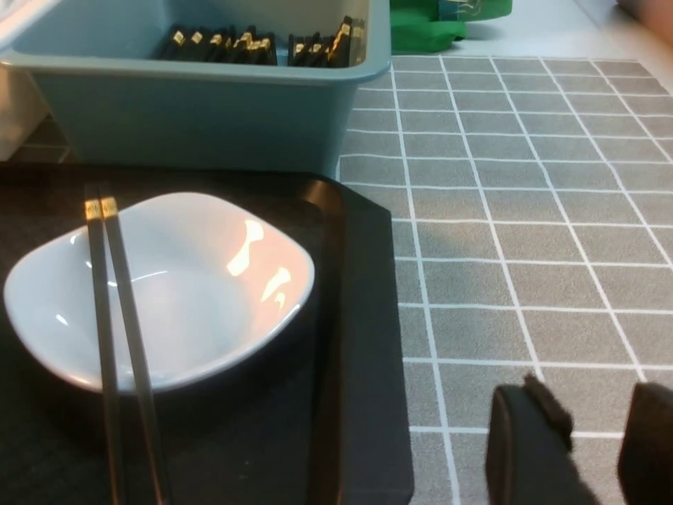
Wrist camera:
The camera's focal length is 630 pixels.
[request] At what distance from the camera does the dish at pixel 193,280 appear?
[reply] Around 12.4 in.
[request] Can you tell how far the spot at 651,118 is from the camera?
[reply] 18.2 in.
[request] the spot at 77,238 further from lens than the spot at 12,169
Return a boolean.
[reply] false
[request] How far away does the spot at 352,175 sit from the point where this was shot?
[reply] Looks like 15.8 in.
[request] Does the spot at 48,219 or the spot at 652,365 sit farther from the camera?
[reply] the spot at 48,219
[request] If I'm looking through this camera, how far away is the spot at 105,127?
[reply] Roughly 15.1 in from the viewpoint.
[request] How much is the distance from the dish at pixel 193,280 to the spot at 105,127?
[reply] Approximately 5.2 in.
